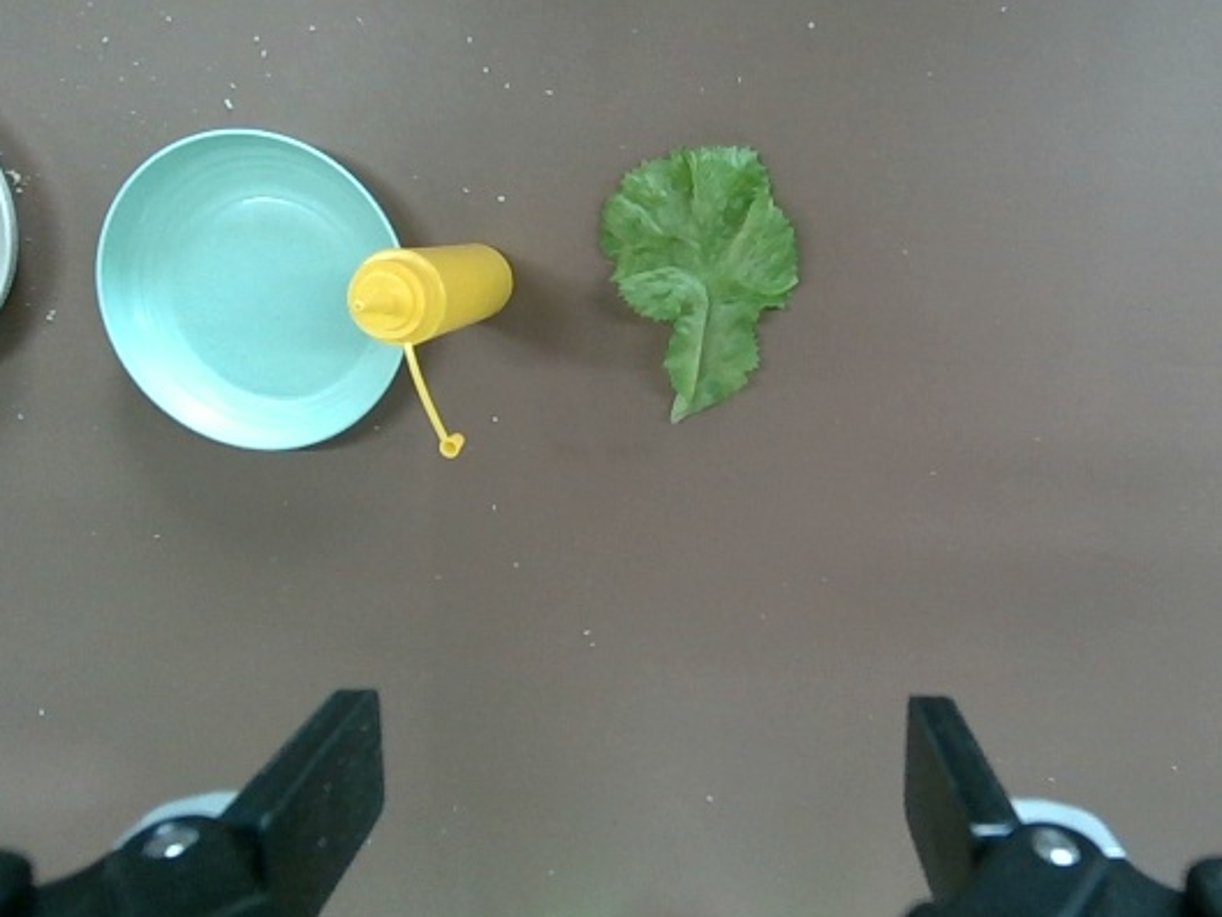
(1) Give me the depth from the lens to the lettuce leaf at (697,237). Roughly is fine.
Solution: Depth: 55 cm.
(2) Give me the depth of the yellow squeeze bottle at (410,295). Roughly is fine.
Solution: Depth: 42 cm.
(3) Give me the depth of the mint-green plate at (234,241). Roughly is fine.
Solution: Depth: 57 cm.
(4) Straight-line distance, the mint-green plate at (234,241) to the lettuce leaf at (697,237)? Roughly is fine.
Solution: approx 29 cm
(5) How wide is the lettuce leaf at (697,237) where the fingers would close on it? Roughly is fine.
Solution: My estimate is 11 cm.
